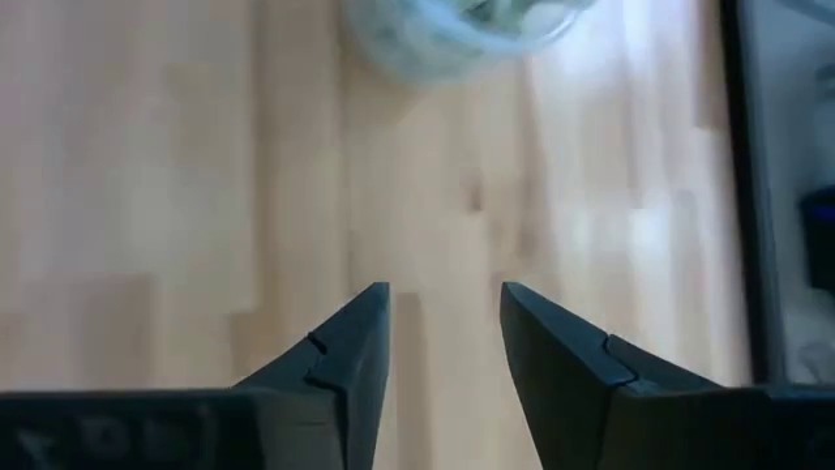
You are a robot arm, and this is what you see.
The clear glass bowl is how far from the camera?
187 mm
